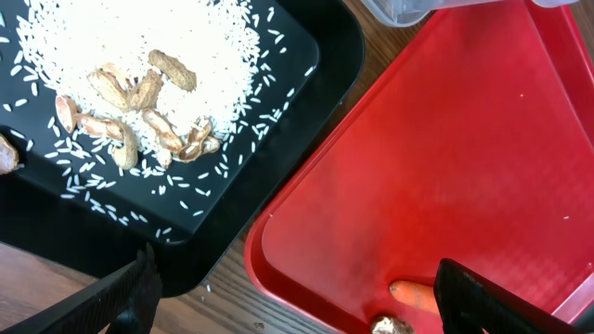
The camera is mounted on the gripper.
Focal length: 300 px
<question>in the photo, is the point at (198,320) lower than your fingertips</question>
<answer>Yes.</answer>
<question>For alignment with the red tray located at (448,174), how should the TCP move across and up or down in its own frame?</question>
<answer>Move 13 cm to the right and 4 cm down.</answer>
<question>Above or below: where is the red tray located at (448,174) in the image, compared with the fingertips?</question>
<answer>In the image, the red tray located at (448,174) is above the fingertips.</answer>
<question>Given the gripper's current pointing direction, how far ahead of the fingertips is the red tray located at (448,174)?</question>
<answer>Roughly 15 cm ahead of the tips.</answer>
